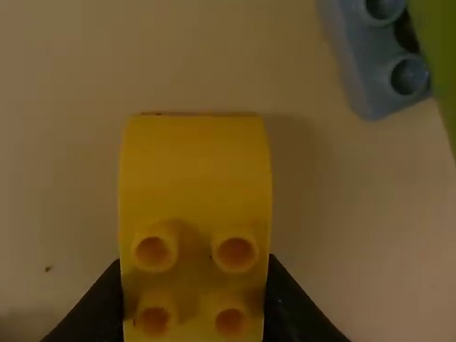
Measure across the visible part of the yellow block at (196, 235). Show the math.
Real size ~ 3.1 cm
Opposite edges: (118, 235), (270, 235)
Apparent size = 270 - 118 = 152 px
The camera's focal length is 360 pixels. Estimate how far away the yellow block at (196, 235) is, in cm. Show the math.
Distance from the camera = focal length * real size / apparent size = 360 * 3.1 / 152 = 7.3 cm
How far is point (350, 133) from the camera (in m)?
0.097
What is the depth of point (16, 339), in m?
0.112
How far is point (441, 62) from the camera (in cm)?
6.0
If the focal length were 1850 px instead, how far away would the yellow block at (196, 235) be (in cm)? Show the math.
Distance from the camera = focal length * real size / apparent size = 1850 * 3.1 / 152 = 37.7 cm
